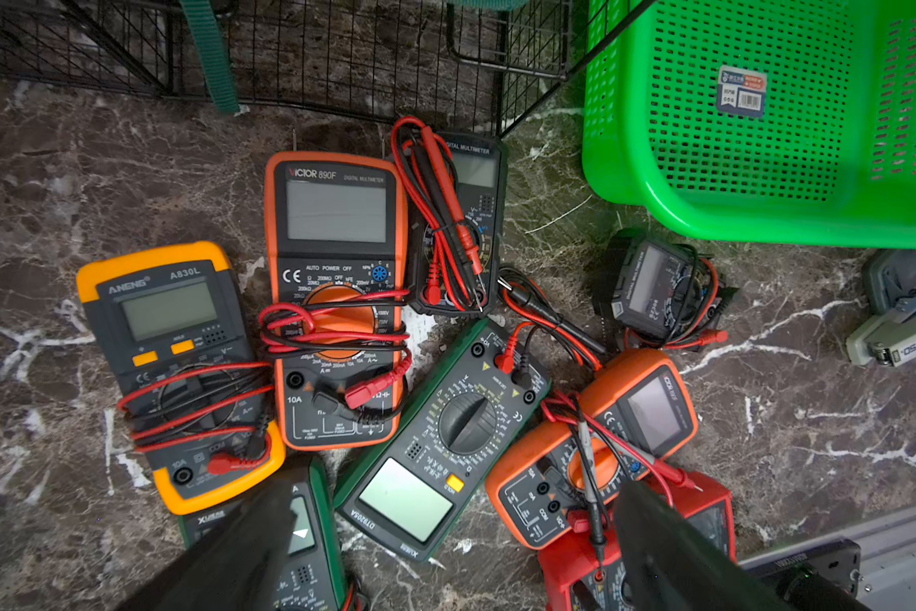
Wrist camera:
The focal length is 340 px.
Comparing the red multimeter at column 577, row 588 with the orange multimeter at column 333, row 196, which one lies closer to the fingertips of the gripper? Answer: orange multimeter
Out of reach or not: with a 10 cm straight-line reach from the fingertips, is the green-cased meter at column 404, row 491 out of reach? Yes or no? Answer: Yes.
